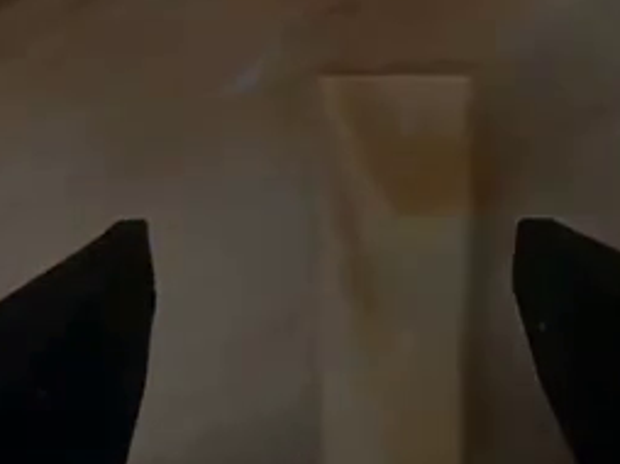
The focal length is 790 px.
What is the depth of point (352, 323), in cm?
14.9
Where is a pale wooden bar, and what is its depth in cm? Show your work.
Location: (396, 282)
Opposite edges: (323, 291), (467, 291)
Size in the image = 467 - 323 = 144 px
Actual size ~ 2.7 cm
Distance from the camera = focal length * actual size / size in the image = 790 * 2.7 / 144 = 14.8 cm
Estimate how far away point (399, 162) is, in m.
0.141
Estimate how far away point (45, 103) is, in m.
0.145
